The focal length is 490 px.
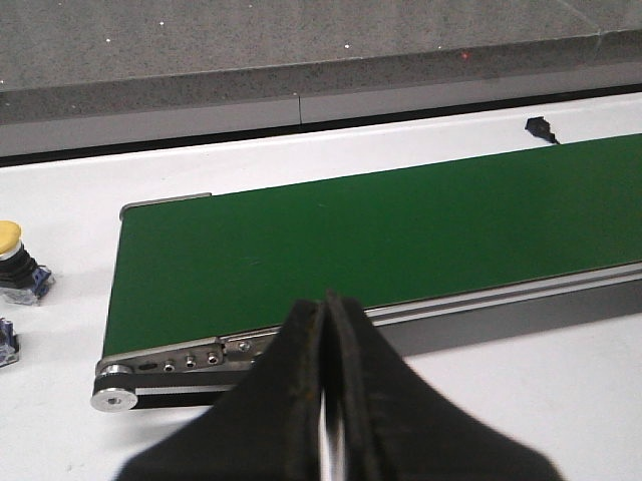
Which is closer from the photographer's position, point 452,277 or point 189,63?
point 452,277

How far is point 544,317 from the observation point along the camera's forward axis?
41.1 centimetres

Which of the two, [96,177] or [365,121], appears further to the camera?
[365,121]

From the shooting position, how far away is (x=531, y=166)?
45.9 centimetres

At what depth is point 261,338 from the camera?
1.115ft

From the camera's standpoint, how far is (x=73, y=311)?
0.438m

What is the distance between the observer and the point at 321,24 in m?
0.641

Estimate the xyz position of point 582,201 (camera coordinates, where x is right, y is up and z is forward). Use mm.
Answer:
(222, 14, 422)

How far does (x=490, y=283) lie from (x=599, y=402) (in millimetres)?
119

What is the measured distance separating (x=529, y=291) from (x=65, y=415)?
0.356 m

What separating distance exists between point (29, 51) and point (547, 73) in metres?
0.649

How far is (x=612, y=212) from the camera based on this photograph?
411mm

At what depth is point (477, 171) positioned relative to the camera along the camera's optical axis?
1.499 ft

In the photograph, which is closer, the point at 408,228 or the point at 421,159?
the point at 408,228

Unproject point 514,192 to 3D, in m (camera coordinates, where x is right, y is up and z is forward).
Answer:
(0.169, 0.022, 0.434)

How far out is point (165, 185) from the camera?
0.560 meters

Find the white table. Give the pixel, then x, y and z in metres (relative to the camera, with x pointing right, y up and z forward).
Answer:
[60,200], at (-0.288, 0.019, 0.547)

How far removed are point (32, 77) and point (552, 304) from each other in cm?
57.8
